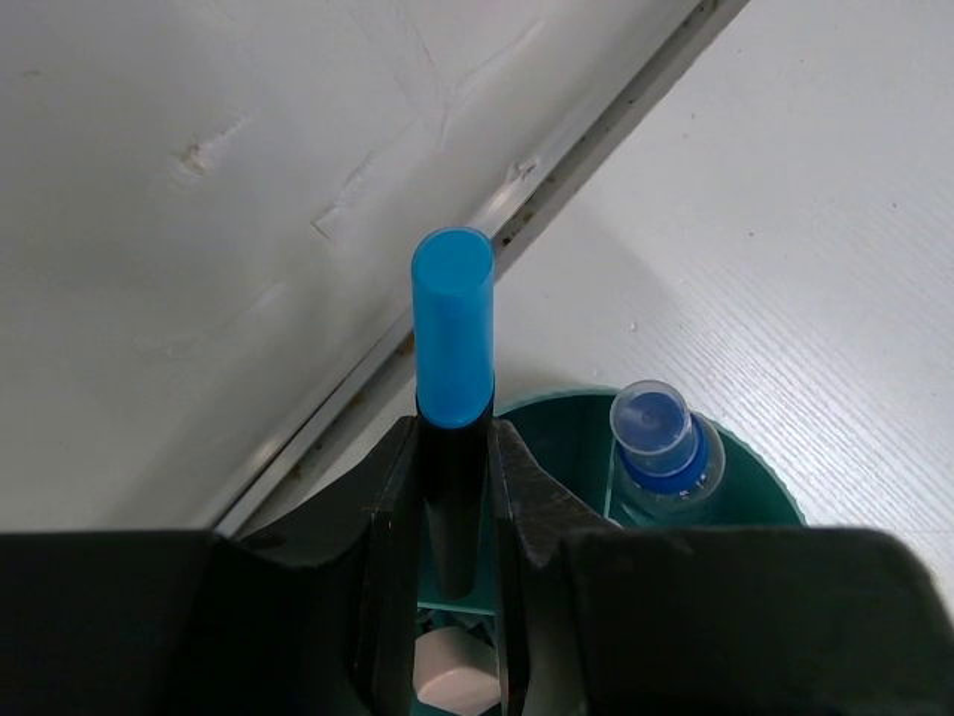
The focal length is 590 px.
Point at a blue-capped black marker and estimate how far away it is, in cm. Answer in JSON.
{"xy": [452, 267], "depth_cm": 10.2}
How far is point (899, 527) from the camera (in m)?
0.274
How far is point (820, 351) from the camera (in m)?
0.274
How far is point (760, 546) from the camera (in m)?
0.034
